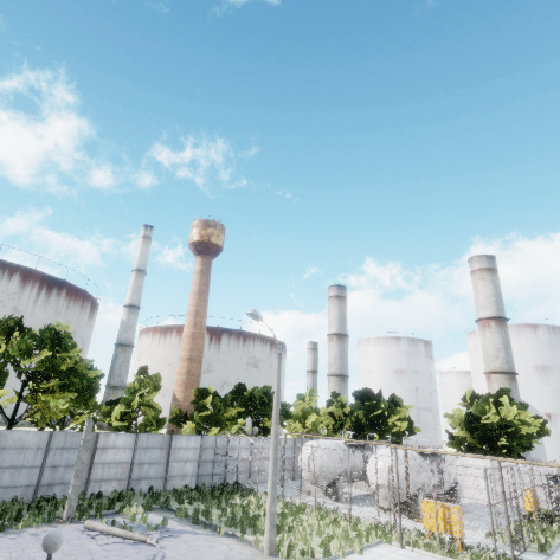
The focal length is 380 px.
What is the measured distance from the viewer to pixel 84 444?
63.4ft

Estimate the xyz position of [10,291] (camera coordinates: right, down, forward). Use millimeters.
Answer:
(-54703, 2470, 72719)

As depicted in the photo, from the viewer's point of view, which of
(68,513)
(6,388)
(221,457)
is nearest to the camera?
(68,513)

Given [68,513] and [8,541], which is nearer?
[8,541]

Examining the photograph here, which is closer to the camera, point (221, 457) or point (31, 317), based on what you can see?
point (221, 457)

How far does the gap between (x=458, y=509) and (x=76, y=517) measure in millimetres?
18987

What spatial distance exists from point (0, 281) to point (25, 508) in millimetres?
68044

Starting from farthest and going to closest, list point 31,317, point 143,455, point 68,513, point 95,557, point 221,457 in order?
point 31,317
point 221,457
point 143,455
point 68,513
point 95,557

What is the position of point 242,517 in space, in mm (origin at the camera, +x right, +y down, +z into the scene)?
(-2204, 13061, 21320)

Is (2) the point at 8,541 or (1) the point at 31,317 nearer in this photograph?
(2) the point at 8,541

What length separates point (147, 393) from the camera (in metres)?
31.4

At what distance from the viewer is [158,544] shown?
645 inches

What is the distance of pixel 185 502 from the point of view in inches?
893

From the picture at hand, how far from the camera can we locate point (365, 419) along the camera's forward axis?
137 feet

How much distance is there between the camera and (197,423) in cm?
3668

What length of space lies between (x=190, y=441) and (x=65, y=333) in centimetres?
1259

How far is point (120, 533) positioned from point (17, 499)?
794 cm

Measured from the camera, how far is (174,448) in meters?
28.2

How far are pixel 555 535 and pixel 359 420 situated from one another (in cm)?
2139

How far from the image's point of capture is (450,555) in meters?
18.6

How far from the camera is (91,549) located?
15241 millimetres

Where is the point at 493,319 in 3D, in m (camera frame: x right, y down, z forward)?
(43.23, 7.93, 81.74)

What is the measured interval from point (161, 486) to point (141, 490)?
2.06m
